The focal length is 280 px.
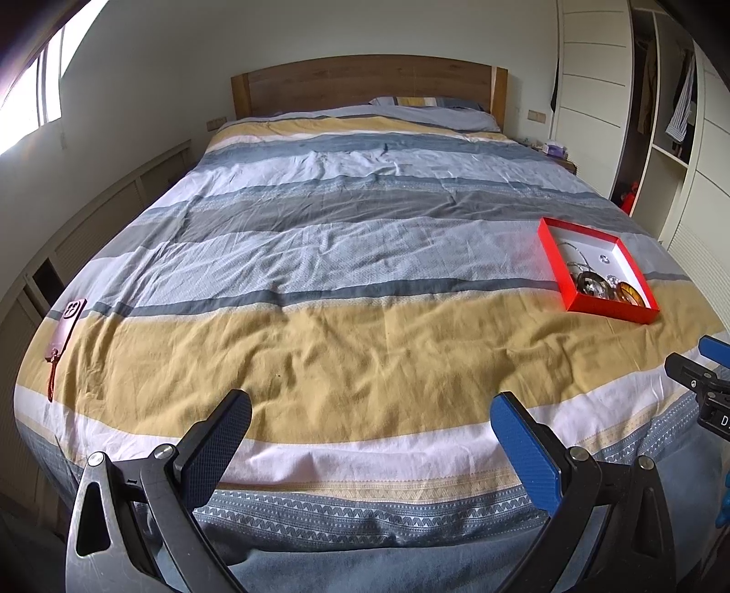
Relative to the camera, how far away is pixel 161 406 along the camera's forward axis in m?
0.237

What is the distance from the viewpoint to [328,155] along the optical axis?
868 millimetres

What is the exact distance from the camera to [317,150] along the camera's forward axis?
938 mm

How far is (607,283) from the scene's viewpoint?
1.127ft

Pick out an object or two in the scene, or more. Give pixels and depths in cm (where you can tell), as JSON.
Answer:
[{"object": "wooden headboard", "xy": [365, 81], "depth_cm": 134.8}, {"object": "strap", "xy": [52, 376]}]

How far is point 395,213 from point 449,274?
0.650 feet

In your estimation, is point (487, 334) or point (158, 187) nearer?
point (487, 334)

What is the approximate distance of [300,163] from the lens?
80.1 centimetres

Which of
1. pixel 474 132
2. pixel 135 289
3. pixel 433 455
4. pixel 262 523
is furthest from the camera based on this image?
pixel 474 132

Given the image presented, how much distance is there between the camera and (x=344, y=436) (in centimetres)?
22.5

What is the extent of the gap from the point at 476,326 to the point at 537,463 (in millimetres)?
253

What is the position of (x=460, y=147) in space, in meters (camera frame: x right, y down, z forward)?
(0.371, -0.678, 0.982)

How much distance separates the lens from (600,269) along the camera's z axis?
39.2 centimetres

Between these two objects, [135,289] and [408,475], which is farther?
[135,289]

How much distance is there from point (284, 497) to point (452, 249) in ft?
1.306

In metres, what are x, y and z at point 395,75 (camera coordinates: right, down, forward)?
(0.155, -1.498, 1.317)

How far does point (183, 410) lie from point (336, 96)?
1889 mm

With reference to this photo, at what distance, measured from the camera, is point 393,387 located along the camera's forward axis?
9.82 inches
